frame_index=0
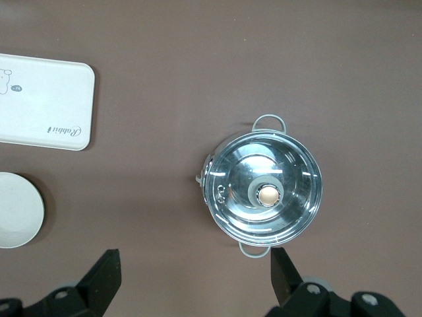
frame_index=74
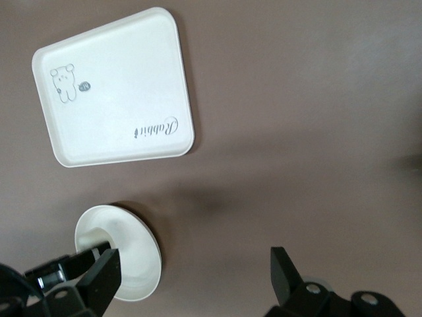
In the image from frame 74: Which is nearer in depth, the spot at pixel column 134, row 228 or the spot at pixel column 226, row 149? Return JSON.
{"answer": "spot at pixel column 226, row 149"}

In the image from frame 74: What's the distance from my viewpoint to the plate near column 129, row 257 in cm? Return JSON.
{"answer_cm": 49.6}

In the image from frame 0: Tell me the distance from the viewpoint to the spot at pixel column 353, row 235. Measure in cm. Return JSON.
{"answer_cm": 66.9}

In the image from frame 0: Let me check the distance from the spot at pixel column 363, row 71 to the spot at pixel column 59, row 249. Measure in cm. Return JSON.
{"answer_cm": 91.8}

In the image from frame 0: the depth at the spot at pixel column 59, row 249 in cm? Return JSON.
{"answer_cm": 67.9}

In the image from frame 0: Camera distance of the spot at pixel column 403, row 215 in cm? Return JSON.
{"answer_cm": 66.3}

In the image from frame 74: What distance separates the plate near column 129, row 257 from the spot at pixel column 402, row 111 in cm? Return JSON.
{"answer_cm": 50.2}

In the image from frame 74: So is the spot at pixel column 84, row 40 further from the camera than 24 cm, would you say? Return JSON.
{"answer": true}

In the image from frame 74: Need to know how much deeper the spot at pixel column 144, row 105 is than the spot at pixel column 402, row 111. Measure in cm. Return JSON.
{"answer_cm": 11.5}

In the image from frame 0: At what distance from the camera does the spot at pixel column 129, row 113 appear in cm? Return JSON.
{"answer_cm": 65.2}

